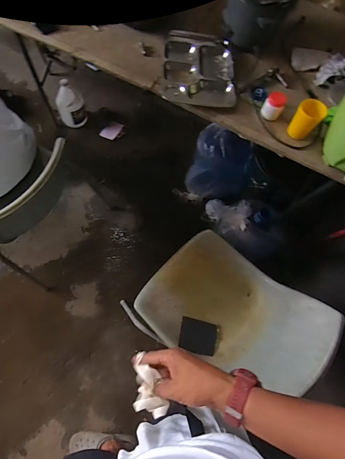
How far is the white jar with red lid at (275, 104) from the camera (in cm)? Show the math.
Edge pixels: (282, 92), (265, 120)
True size ≈ 10.6 cm
Size in the image = sqrt((282 - 265)^2 + (120 - 92)^2) = 33 px
Focal length ≈ 280 px
Depth = focal length * true size / size in the image = 280 * 10.6 / 33 = 89.9 cm
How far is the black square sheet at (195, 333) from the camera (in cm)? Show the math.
Edge pixels: (179, 332), (217, 341)
True size ≈ 15.0 cm
Size in the image = sqrt((217 - 179)^2 + (341 - 332)^2) = 39 px
Depth = focal length * true size / size in the image = 280 * 15.0 / 39 = 107.7 cm
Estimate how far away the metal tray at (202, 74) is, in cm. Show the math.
Edge pixels: (199, 33), (199, 106)
True size ≈ 25.7 cm
Size in the image = 106 - 33 = 73 px
Depth = focal length * true size / size in the image = 280 * 25.7 / 73 = 98.6 cm
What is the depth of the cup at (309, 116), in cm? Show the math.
Edge pixels: (321, 101), (291, 137)
True size ≈ 14.7 cm
Size in the image = sqrt((321 - 291)^2 + (137 - 101)^2) = 47 px
Depth = focal length * true size / size in the image = 280 * 14.7 / 47 = 87.6 cm
